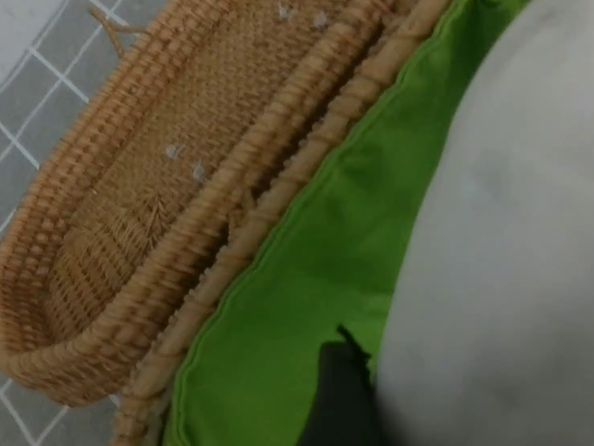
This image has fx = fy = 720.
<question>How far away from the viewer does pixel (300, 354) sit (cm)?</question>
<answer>21.7 centimetres</answer>
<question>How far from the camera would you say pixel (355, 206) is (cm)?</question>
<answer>22.0 centimetres</answer>
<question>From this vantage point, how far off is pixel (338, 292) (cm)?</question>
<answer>22.8 centimetres</answer>
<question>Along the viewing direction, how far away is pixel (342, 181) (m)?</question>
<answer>0.212 metres</answer>
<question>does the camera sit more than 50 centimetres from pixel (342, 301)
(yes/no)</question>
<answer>no</answer>
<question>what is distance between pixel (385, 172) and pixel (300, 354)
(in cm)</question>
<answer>6.1 centimetres</answer>
